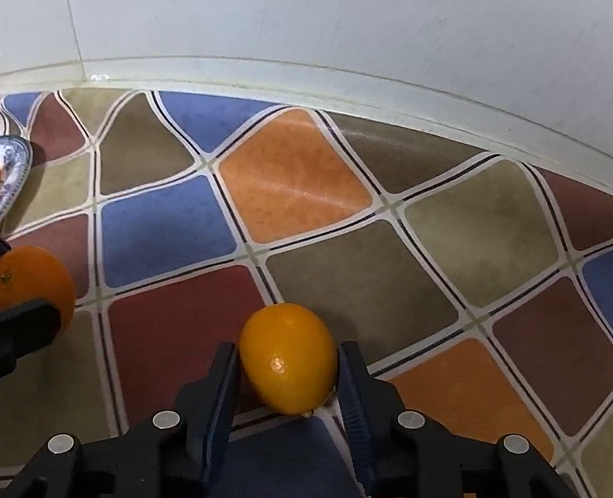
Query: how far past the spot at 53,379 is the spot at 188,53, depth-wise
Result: about 8.4 cm
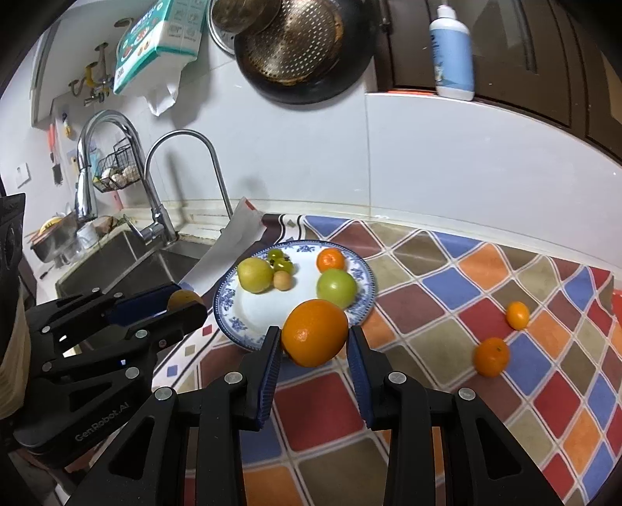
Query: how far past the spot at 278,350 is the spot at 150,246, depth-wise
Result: about 44.1 cm
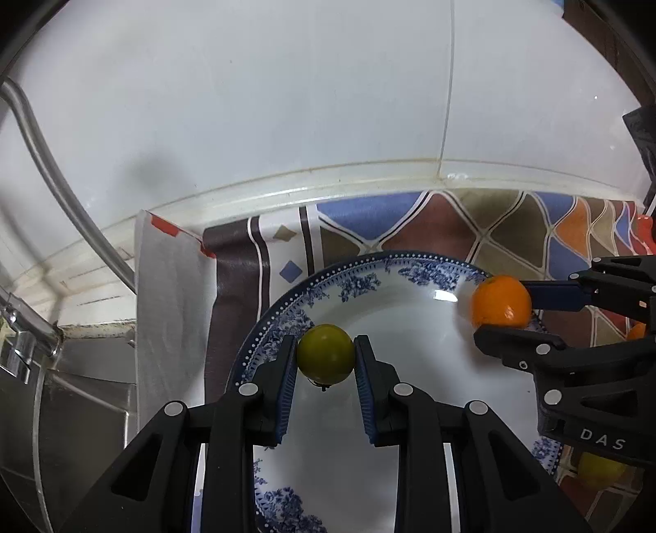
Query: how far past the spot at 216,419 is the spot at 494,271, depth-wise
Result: about 11.6 cm
